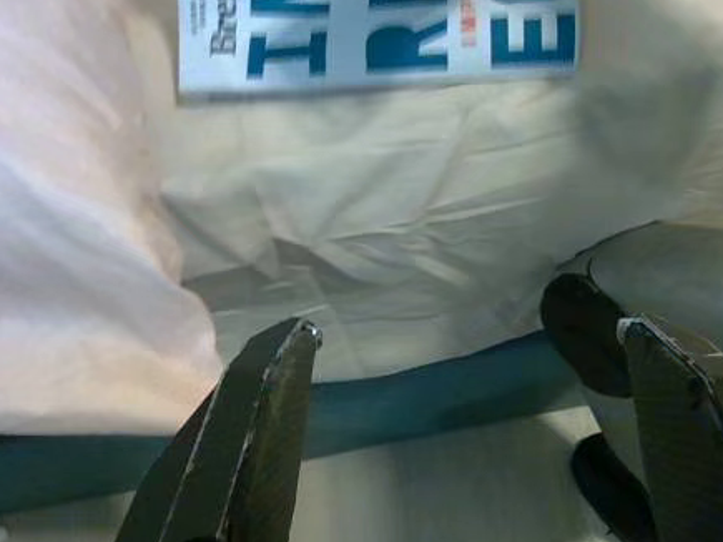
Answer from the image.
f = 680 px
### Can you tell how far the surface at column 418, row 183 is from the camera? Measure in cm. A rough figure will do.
I'd estimate 32 centimeters.

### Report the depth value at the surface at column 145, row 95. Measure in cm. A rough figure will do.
32 centimeters.

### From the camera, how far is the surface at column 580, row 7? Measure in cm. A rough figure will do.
I'd estimate 33 centimeters.

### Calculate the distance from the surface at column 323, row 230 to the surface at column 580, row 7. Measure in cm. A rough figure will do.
Around 17 centimeters, point to point.

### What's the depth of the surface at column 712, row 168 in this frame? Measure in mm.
Estimated at 339 millimeters.

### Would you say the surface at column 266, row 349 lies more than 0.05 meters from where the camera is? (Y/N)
Y

